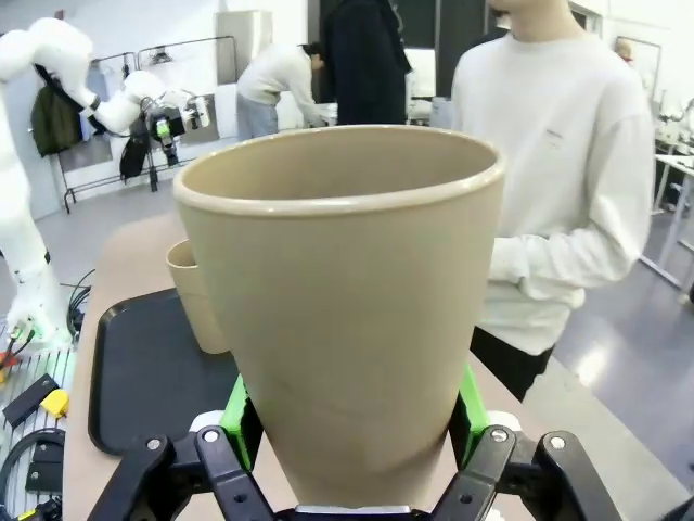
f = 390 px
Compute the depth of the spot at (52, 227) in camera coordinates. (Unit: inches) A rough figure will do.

121

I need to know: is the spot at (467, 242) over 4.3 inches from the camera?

no

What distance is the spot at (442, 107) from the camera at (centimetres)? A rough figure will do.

292

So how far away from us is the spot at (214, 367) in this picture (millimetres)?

528

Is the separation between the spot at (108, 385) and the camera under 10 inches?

no

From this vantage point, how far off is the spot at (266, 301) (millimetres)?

72

